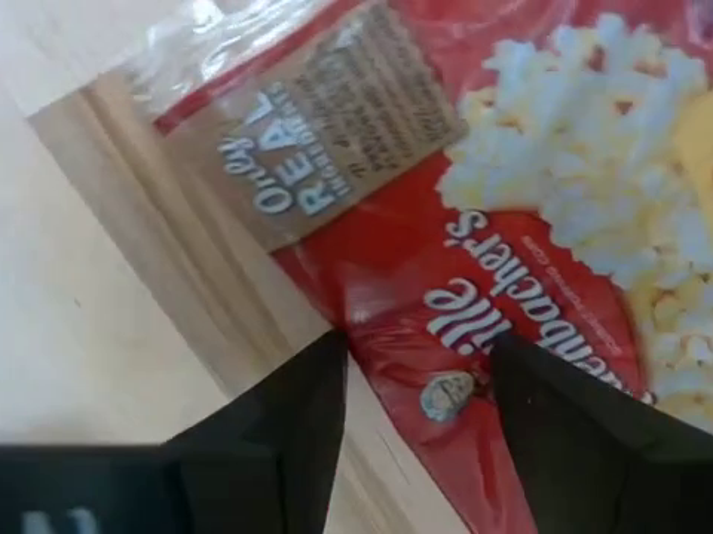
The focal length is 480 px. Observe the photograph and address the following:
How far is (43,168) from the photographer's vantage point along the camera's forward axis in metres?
0.09

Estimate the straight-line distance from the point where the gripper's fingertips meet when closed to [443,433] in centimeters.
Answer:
1.8

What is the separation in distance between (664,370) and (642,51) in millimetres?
65

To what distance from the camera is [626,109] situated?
8.7 cm

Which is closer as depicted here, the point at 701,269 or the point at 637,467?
the point at 637,467

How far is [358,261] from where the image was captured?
3.67 inches

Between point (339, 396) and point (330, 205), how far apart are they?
0.04m

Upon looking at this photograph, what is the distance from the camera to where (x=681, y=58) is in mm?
85

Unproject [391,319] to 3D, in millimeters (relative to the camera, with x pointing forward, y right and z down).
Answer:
(97, 7, 11)

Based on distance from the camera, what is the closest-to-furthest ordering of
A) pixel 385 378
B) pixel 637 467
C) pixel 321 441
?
pixel 637 467 < pixel 321 441 < pixel 385 378

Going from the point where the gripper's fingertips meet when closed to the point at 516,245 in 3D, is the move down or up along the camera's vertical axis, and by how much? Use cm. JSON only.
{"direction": "up", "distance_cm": 2.3}

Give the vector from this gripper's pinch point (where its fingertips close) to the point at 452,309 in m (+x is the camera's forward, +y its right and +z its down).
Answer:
(-0.013, 0.004, -0.010)

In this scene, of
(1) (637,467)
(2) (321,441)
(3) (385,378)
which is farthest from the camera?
(3) (385,378)

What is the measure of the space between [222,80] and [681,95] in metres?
0.08

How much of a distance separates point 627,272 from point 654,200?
0.049 feet

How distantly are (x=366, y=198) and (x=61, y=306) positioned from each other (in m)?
0.07

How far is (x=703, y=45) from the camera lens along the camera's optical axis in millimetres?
85

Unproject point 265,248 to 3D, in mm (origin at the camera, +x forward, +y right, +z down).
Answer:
(93, -17, -4)

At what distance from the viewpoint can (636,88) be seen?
3.39 inches

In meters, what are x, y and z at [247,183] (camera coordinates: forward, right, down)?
(0.088, -0.020, -0.015)

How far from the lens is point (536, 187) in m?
0.09

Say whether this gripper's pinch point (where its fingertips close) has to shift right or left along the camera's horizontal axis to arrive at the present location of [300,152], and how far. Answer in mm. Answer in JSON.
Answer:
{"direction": "left", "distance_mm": 25}

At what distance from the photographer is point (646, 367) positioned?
9.9 centimetres

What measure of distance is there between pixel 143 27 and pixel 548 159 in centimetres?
7.7

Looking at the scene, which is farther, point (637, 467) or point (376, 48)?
point (376, 48)

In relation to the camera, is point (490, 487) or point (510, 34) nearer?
point (510, 34)

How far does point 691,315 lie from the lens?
98 mm
